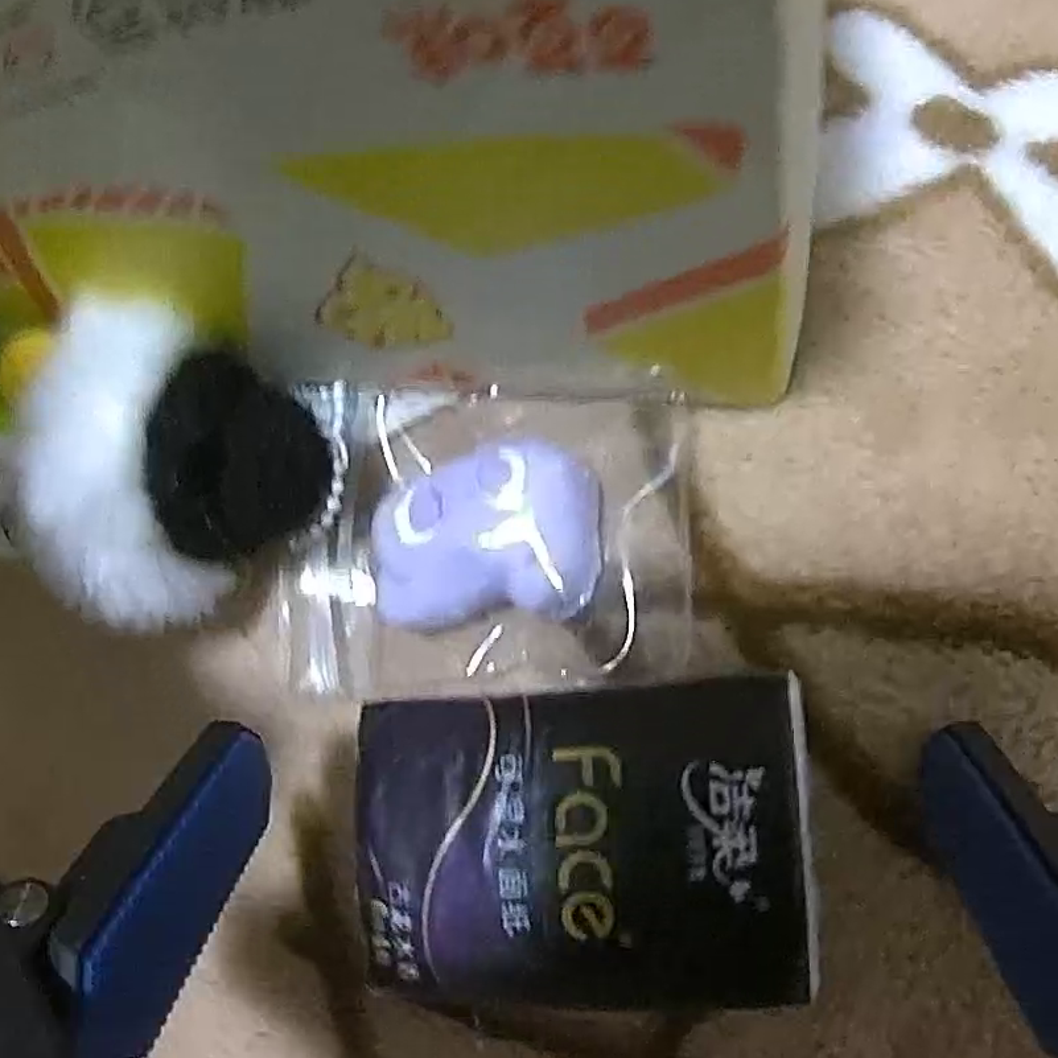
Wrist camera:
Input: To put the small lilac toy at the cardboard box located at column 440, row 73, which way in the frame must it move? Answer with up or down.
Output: up
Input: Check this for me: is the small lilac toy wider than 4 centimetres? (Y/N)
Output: N
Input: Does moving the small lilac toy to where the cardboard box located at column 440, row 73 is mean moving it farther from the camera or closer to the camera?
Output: closer
